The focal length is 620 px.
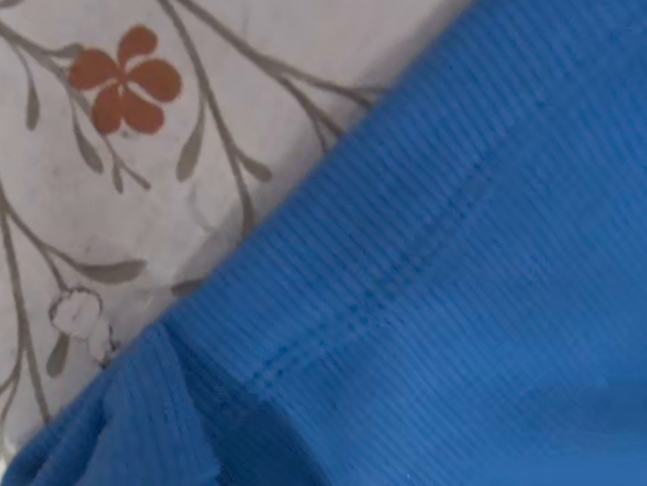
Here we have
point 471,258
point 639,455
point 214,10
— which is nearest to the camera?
point 214,10

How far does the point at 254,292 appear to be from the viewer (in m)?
0.103

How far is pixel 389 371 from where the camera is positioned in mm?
113

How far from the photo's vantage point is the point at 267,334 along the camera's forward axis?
0.345 ft

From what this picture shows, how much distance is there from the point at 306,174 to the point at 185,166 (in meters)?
0.020

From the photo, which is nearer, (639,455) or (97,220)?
(97,220)

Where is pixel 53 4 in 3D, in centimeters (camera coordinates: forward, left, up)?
(8.2, 3.8, 3.3)

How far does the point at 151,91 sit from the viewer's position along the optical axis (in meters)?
0.091

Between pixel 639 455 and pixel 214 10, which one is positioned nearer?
pixel 214 10

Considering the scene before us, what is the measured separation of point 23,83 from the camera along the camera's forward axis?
3.30 inches

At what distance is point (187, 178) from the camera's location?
9.8 cm

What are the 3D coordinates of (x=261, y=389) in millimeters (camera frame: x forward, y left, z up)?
(108, 12, -24)

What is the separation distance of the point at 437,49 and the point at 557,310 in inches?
1.82

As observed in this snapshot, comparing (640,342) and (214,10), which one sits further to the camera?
(640,342)

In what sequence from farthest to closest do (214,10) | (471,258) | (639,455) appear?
1. (639,455)
2. (471,258)
3. (214,10)

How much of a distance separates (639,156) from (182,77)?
0.238 feet

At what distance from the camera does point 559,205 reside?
0.115 meters

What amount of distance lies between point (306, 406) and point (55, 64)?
0.068 meters

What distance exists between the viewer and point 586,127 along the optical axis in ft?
0.370

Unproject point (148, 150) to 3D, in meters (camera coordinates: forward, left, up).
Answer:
(0.094, 0.028, 0.014)

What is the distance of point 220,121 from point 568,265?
6.2cm

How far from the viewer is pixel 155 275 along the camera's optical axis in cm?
10.0
